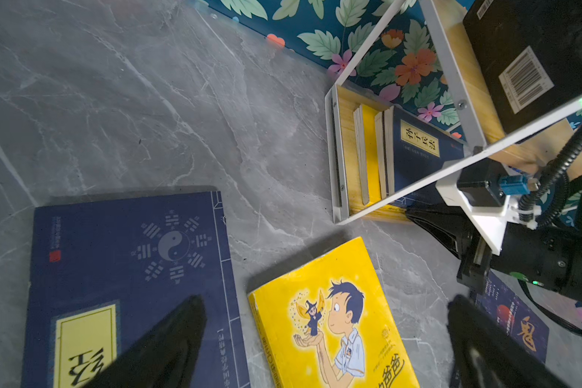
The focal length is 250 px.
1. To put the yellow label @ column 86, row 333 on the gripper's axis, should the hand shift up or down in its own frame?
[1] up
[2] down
2
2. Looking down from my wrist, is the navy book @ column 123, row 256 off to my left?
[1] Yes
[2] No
1
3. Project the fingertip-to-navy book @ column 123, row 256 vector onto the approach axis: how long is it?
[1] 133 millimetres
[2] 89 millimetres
2
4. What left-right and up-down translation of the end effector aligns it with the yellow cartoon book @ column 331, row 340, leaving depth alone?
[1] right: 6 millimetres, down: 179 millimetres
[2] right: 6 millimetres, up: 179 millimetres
1
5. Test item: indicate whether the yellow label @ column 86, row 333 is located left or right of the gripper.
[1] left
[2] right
1
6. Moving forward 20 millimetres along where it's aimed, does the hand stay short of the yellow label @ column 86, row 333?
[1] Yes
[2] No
1
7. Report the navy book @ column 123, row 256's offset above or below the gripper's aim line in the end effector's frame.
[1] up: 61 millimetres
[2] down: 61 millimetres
2
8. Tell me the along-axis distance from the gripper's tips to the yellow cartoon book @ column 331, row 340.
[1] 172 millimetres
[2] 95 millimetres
2
